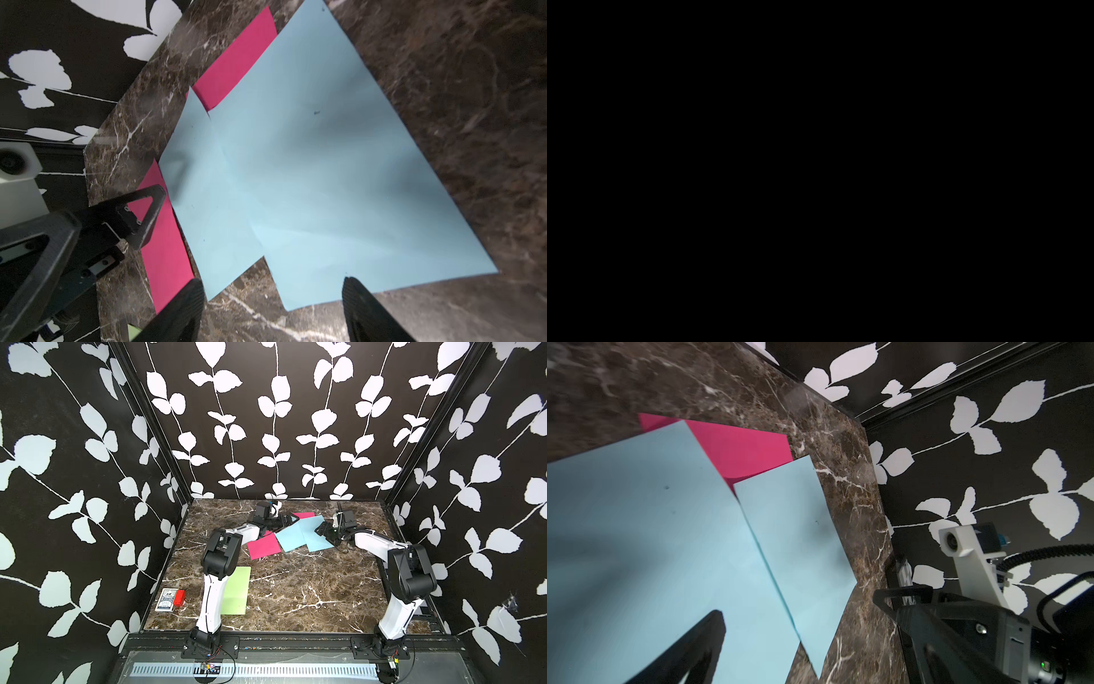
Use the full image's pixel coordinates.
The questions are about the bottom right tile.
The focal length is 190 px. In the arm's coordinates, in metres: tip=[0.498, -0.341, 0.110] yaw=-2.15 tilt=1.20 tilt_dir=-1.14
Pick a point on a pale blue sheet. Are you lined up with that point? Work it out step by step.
Pale blue sheet: at (635, 534)
Where the gripper would land if lowered vertically: (722, 613)
Gap right in the image ≈ -0.062 m
Gap up in the image ≈ 0.040 m
Image right, in the arm's axes = (cos(yaw), sin(yaw)) = (cos(-2.15), sin(-2.15)) = (-0.547, -0.837)
Image up, in the arm's axes = (-sin(yaw), cos(yaw)) = (0.837, -0.547)
Move = gap right · image right + gap up · image up = -0.062 · (-0.547, -0.837) + 0.040 · (0.837, -0.547) = (0.067, 0.030) m
New position = tip + move = (0.498, -0.341) + (0.067, 0.030) = (0.565, -0.311) m
Distance to move = √(0.067² + 0.030²) = 0.073 m
Lined up (within 0.02 m)? 0.073 ≥ 0.02, so no
